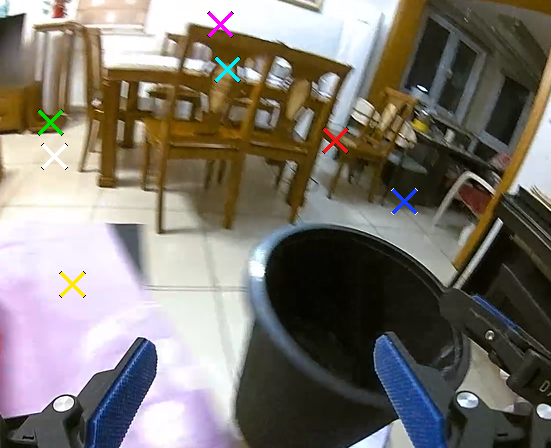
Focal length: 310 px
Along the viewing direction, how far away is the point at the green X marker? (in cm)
233cm
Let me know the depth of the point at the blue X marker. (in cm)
306cm
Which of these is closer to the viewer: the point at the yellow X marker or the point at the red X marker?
the point at the yellow X marker
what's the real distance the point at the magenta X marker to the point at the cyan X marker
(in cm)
218cm
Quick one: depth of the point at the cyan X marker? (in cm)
120cm
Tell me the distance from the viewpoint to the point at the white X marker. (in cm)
194cm
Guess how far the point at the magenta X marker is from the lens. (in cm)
277cm
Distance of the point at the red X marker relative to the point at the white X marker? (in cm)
228cm
